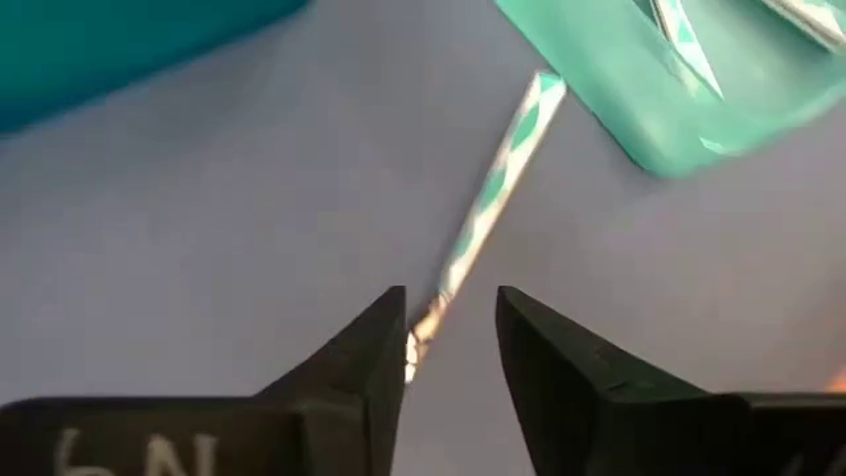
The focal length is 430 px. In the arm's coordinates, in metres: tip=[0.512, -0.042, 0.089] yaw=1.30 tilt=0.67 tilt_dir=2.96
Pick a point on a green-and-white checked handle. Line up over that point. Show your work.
Green-and-white checked handle: at (547, 90)
Where the gripper would land: (457, 338)
Offset right in the image ≈ 0.049 m
Offset up in the image ≈ 0.124 m
Image right, in the arm's axes = (cos(yaw), sin(yaw)) = (cos(1.30), sin(1.30)) = (0.267, 0.964)
Image up, in the arm's axes = (-sin(yaw), cos(yaw)) = (-0.964, 0.267)
Move = offset right · image right + offset up · image up = 0.049 · (0.267, 0.964) + 0.124 · (-0.964, 0.267) = (-0.106, 0.080) m
New position = tip + move = (0.512, -0.042) + (-0.106, 0.080) = (0.406, 0.038) m
Distance to move = √((-0.106)² + 0.080²) = 0.133 m
Lined up before moving (within 0.02 m)? 0.133 ≥ 0.02, so no
